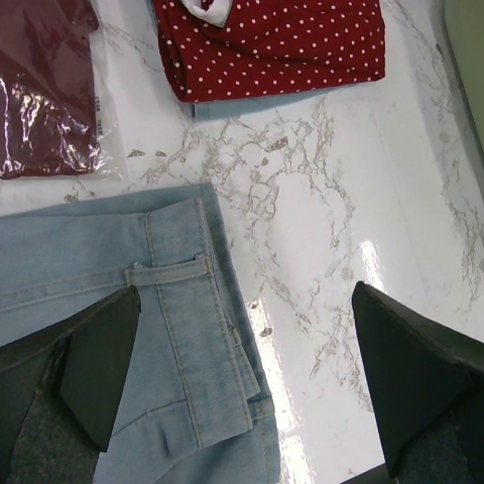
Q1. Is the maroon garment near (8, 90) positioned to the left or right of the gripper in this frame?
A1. Left

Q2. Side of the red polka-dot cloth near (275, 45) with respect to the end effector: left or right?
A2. Right

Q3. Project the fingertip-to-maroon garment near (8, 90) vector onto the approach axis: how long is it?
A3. 17.4 cm

